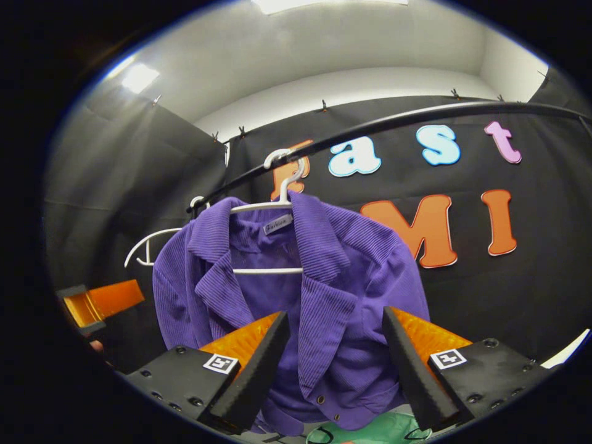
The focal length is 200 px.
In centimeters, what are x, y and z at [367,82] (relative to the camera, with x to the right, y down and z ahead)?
(57.7, -148.9, 130.7)

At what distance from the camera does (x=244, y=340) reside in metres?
0.103

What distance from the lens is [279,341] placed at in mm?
120

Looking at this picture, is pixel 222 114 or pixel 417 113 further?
pixel 222 114

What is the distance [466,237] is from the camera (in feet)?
1.891

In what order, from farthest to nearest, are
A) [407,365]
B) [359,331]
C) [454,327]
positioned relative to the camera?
[454,327] > [359,331] > [407,365]

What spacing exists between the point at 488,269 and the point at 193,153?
5.324ft

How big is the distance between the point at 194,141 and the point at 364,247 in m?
1.175

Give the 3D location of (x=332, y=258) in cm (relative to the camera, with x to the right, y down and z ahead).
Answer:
(4.4, 5.1, 23.9)

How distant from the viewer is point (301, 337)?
217mm

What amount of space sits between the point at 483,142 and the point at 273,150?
1.169m

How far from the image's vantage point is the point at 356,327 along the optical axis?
0.771ft

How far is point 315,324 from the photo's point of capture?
214 millimetres

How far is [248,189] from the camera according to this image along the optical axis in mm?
1125

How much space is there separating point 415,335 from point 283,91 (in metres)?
2.352

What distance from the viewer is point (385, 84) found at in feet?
4.034

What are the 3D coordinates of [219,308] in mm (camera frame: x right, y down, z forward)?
(-96, 113, 203)

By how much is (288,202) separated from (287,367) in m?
0.308

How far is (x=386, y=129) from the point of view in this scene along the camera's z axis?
20.3 cm

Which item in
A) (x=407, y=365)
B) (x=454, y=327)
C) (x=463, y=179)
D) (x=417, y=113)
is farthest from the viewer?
(x=463, y=179)

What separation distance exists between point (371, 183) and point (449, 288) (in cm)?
61.8

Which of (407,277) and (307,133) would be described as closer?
(407,277)
